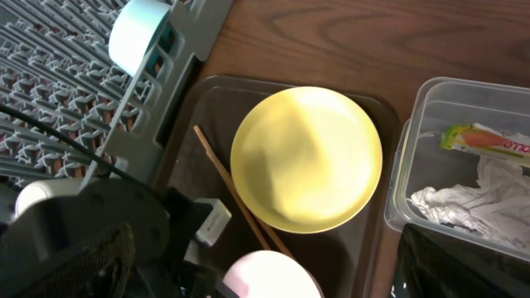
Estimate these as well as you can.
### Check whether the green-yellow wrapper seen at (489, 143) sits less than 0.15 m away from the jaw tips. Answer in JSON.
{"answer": false}

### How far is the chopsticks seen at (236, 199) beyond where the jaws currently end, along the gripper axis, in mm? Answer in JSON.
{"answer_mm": 223}

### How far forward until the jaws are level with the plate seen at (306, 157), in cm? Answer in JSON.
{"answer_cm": 24.1}

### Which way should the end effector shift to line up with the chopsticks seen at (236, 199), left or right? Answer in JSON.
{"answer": "left"}

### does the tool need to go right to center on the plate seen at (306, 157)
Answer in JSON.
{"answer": true}

